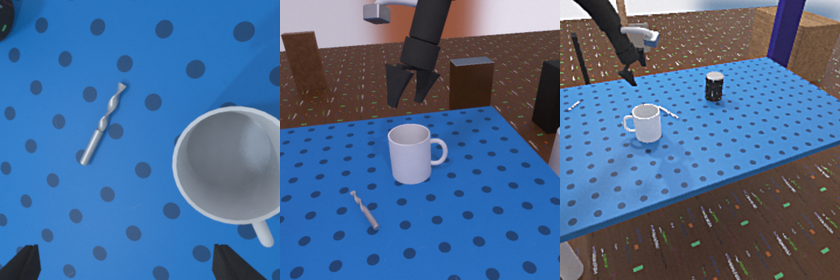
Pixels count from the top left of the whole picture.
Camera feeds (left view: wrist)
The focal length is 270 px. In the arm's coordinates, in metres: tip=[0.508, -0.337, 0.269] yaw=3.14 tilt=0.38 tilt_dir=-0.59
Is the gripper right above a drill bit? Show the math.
Drill bit: at (101, 126)
Spot straight below the gripper: (176, 174)
Offset right in the picture ~ -0.089 m
Offset up in the picture ~ 0.057 m
Picture right, in the arm's axes = (cos(yaw), sin(yaw)) = (cos(3.14), sin(3.14)) = (-1.000, 0.002)
Picture up, in the arm's axes = (-sin(yaw), cos(yaw)) = (-0.002, -1.000)
Move = offset right * picture right + offset up * picture up = -0.089 * (-1.000, 0.002) + 0.057 * (-0.002, -1.000) = (0.089, -0.057) m
Goal = tip + move = (0.508, -0.337) + (0.089, -0.057) = (0.597, -0.394) m
Length of the move = sqrt(0.089**2 + (-0.057)**2) = 0.106 m
Lined up (within 0.02 m)? 0.106 >= 0.02, so no
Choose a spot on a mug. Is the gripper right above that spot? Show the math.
Mug: at (237, 167)
Spot straight below the gripper: (176, 174)
Offset right in the picture ~ 0.065 m
Offset up in the picture ~ 0.012 m
Picture right, in the arm's axes = (cos(yaw), sin(yaw)) = (cos(3.14), sin(3.14)) = (-1.000, 0.002)
Picture up, in the arm's axes = (-sin(yaw), cos(yaw)) = (-0.002, -1.000)
Move = offset right * picture right + offset up * picture up = 0.065 * (-1.000, 0.002) + 0.012 * (-0.002, -1.000) = (-0.065, -0.012) m
Goal = tip + move = (0.508, -0.337) + (-0.065, -0.012) = (0.443, -0.349) m
Length of the move = sqrt((-0.065)**2 + (-0.012)**2) = 0.066 m
Lined up (within 0.02 m)? 0.066 >= 0.02, so no
